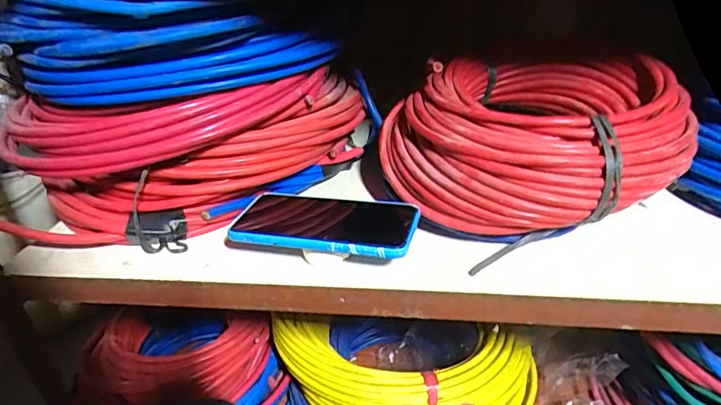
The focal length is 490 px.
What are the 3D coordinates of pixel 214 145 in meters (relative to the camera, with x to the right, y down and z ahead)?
(-0.126, -0.050, 0.427)

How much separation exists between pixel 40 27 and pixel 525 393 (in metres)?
0.670

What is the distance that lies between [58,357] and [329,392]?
0.422 m

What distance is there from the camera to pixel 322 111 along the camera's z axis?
1.587 ft

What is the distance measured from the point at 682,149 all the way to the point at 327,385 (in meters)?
0.447

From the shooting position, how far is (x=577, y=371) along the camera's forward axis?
70.7cm

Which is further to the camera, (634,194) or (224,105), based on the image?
(224,105)

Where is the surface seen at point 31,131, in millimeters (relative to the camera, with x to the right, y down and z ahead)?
(-280, -60, 419)

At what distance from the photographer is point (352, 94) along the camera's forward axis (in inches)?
21.21

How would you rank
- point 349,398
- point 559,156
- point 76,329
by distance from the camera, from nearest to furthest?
point 559,156, point 349,398, point 76,329

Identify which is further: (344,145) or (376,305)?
(344,145)

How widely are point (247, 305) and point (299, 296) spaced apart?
0.148 feet

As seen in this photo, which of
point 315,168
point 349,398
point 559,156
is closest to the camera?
point 559,156

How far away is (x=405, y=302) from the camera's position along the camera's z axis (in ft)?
1.272

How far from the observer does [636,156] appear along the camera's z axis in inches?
14.45

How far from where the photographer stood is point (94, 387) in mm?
643

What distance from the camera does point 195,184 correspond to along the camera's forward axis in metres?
0.447

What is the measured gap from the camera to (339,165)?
1.891 ft

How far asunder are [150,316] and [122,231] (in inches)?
16.29

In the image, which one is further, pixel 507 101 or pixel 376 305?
pixel 507 101

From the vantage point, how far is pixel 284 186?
0.506 meters

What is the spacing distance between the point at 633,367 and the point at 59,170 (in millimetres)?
701

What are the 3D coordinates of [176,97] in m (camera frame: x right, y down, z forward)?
(-0.152, -0.087, 0.408)
